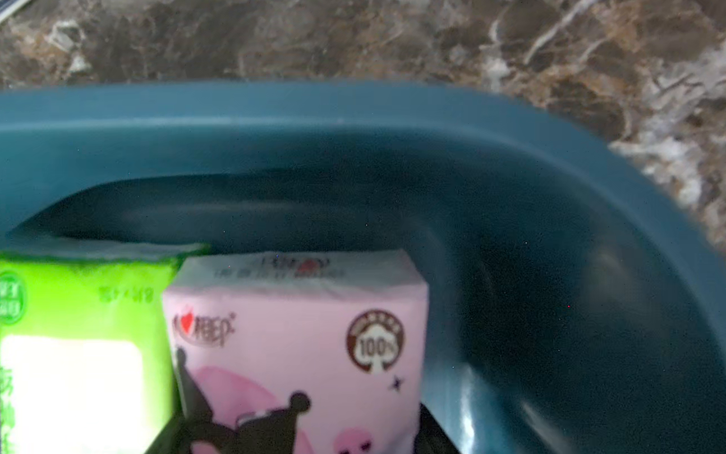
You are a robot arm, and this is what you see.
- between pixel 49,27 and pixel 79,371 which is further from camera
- Pixel 49,27.
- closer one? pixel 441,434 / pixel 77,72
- Pixel 441,434.
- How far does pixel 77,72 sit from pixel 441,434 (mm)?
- 141 millimeters.
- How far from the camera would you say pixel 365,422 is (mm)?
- 77 millimeters.
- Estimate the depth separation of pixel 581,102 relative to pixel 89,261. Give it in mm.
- 37 millimeters.
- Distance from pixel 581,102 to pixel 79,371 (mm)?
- 151 millimeters.
